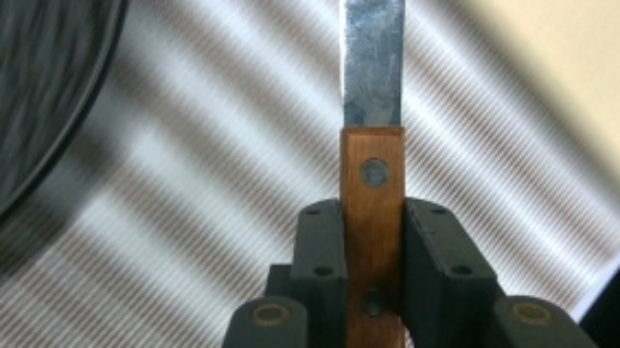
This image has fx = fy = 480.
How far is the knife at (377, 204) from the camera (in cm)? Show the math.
Real span ≈ 1.1 cm
Opposite edges: (342, 204), (402, 204)
Span in pixels = 402 − 342 = 60 px
Depth = focal length × real span / span in pixels = 480 × 1.1 / 60 = 8.8 cm
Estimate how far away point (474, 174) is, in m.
0.167
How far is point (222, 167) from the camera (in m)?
0.149
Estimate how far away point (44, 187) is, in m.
0.138
